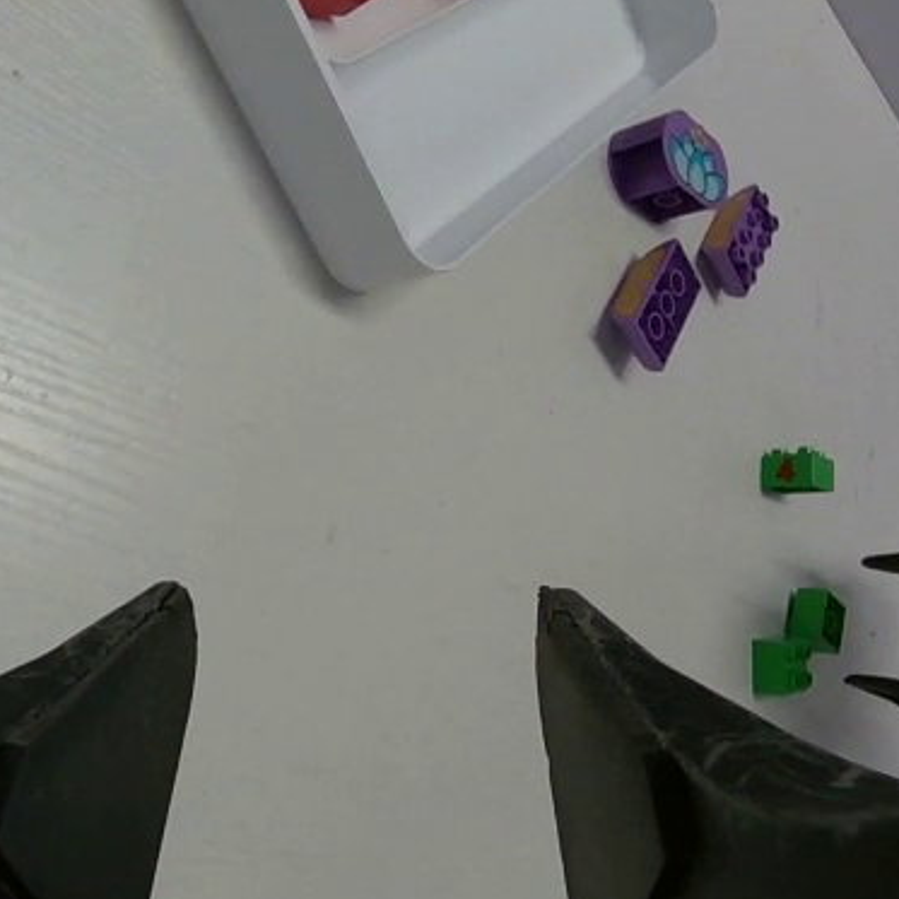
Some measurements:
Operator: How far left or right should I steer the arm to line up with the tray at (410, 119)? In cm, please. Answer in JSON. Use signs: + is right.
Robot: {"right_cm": 0.9}
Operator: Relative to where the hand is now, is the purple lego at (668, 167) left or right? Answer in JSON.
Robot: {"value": "right"}
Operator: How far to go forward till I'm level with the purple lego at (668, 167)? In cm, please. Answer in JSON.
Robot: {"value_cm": 32.7}
